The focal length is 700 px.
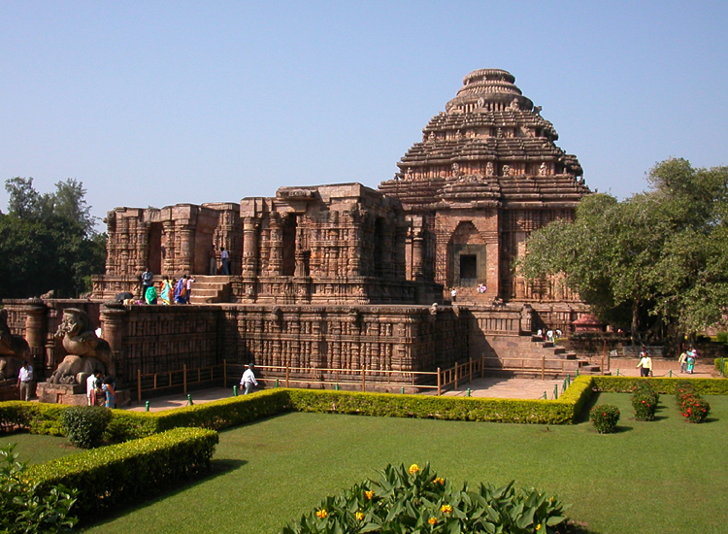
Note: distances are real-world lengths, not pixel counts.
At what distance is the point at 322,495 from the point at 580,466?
13.4 ft

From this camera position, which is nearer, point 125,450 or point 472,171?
point 125,450

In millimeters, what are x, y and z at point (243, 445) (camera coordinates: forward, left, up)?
(11781, 2043, -3012)

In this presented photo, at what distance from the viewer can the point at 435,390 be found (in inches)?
667

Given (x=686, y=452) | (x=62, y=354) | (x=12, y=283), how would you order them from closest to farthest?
1. (x=686, y=452)
2. (x=62, y=354)
3. (x=12, y=283)

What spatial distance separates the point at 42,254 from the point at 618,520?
4534 cm

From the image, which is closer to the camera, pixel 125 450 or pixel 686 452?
pixel 125 450

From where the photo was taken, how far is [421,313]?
17.4m

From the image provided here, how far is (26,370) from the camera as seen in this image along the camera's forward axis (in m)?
15.0

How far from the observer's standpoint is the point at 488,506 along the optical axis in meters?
6.36

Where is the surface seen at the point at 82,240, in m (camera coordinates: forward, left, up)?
(49.50, 19.96, 1.90)

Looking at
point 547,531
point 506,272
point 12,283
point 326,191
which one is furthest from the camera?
point 12,283

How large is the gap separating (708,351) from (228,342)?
18.5 meters

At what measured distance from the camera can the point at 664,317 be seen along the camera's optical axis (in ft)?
79.8

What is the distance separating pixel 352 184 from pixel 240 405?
9.23 metres

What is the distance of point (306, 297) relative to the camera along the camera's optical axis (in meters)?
20.6

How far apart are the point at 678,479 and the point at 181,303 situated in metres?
14.1

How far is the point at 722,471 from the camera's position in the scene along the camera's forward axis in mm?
10117

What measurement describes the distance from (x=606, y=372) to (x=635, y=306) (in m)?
4.15

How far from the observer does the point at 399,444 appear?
468 inches

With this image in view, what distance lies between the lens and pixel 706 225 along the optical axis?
27.4 meters

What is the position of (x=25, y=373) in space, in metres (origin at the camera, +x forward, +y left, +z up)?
(15.02, 7.29, -2.29)

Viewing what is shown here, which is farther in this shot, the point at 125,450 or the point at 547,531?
the point at 125,450
